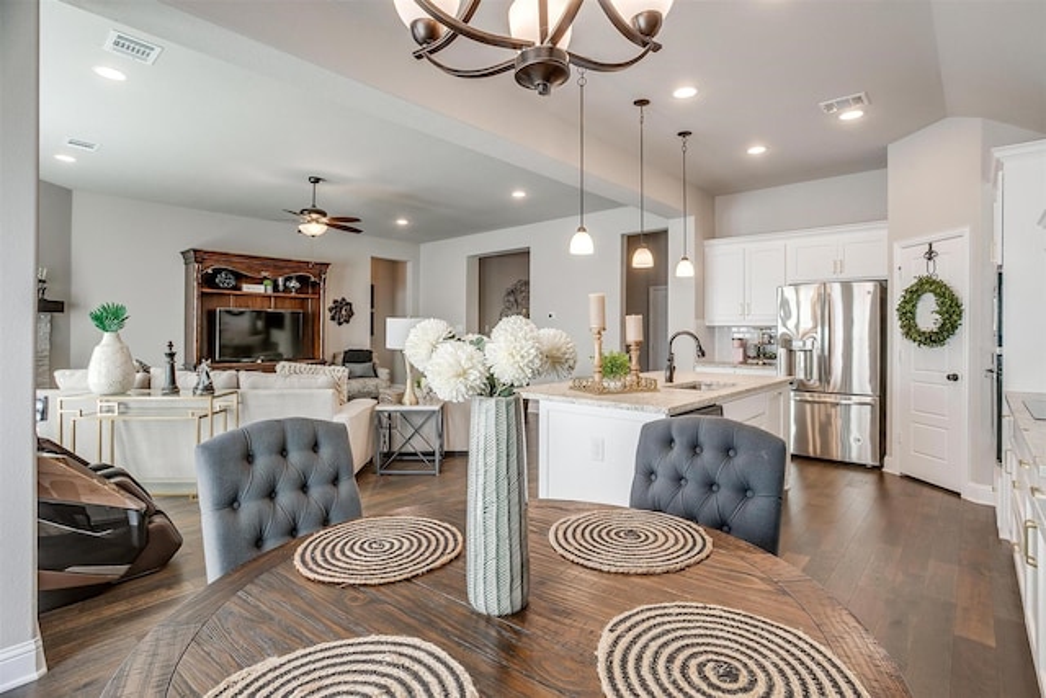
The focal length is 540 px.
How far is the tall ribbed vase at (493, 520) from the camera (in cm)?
93.9
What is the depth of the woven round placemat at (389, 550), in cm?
121.9
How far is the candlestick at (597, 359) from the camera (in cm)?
305.5
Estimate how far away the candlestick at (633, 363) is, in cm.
315.7
